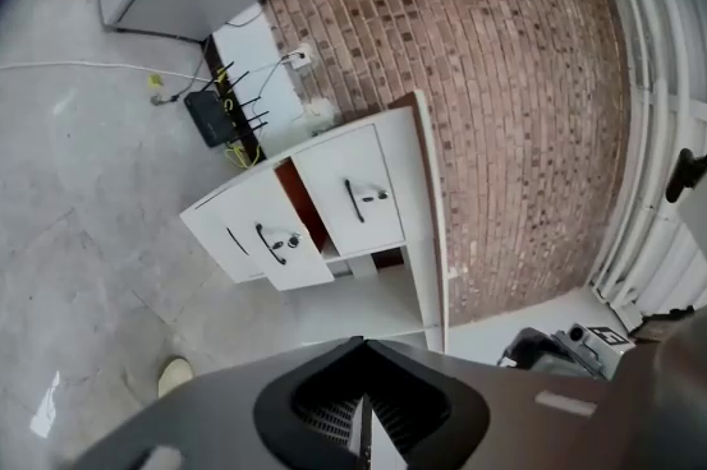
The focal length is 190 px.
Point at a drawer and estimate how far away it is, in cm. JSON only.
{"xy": [344, 173], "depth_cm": 40.6}
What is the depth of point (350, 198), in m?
0.442
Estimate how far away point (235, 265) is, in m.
0.601
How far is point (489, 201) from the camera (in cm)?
101.5
